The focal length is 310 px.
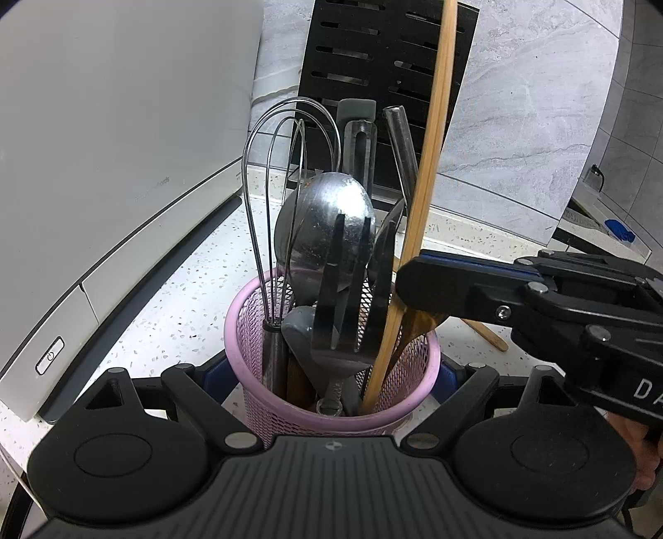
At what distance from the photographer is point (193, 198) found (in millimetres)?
286

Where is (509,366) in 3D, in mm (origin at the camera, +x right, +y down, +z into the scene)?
(174, 77, 255)

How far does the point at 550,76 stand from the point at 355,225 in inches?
14.99

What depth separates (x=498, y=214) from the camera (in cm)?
38.1

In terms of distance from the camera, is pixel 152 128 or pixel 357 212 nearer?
pixel 357 212

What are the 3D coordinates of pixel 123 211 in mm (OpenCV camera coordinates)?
(-152, -56, 190)

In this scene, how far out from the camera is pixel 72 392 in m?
0.160

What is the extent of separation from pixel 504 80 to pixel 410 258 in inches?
13.37

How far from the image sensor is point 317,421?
0.337 ft

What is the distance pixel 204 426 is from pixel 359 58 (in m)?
0.333

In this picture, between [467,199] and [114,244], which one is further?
[467,199]

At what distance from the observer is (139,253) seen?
0.224 meters

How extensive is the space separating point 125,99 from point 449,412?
0.788 feet

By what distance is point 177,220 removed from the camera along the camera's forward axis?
270 mm

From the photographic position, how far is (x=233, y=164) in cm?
35.0

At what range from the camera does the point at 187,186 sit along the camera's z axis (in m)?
0.270

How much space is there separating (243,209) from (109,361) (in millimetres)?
263

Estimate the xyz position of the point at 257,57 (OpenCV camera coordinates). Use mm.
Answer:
(-88, -285, 303)

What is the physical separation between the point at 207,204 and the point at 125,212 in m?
0.135

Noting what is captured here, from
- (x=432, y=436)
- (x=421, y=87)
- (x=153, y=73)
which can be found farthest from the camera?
(x=421, y=87)

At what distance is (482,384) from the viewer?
87mm

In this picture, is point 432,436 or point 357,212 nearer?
point 432,436

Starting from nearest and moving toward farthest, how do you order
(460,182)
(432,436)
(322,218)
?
(432,436)
(322,218)
(460,182)
